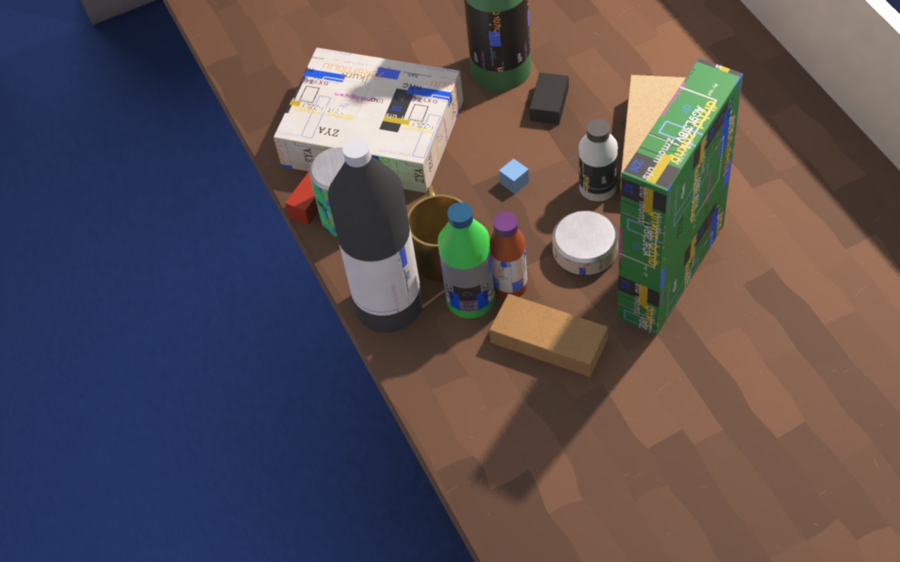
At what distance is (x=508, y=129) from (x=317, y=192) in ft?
1.031

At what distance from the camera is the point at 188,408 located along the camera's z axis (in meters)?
2.831

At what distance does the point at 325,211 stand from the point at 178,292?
125.4 cm

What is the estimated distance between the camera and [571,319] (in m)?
1.729

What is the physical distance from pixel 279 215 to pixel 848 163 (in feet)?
5.034

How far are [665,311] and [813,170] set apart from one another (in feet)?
1.062

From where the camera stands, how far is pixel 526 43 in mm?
1960

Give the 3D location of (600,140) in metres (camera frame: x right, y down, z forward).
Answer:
(0.194, -0.181, 1.788)

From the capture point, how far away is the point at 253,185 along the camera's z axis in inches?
124.45

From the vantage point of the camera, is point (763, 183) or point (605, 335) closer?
point (605, 335)

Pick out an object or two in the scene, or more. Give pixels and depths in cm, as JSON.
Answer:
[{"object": "box", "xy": [676, 194], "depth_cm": 155.0}, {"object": "bottle", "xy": [375, 240], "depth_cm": 161.9}]

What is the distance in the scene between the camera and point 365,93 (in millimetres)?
1935

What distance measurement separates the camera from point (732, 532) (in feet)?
5.187

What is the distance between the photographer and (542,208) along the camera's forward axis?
1.873 meters

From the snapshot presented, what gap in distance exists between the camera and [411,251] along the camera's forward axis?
1693 mm

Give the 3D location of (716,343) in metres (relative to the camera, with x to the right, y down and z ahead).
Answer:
(0.332, 0.078, 1.727)

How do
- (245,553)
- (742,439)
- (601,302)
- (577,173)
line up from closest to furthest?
1. (742,439)
2. (601,302)
3. (577,173)
4. (245,553)

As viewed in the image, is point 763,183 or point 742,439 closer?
point 742,439
